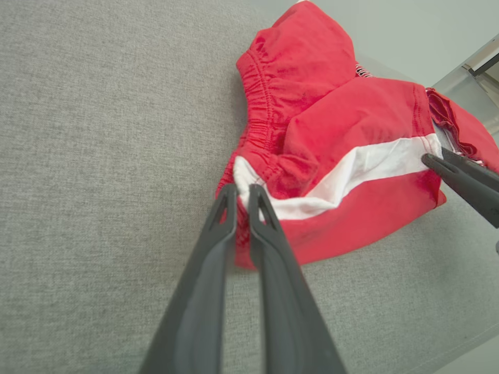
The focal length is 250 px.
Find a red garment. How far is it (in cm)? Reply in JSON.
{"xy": [339, 135], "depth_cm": 17.9}
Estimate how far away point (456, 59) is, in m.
0.909
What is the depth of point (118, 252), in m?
0.133
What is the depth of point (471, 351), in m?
0.230
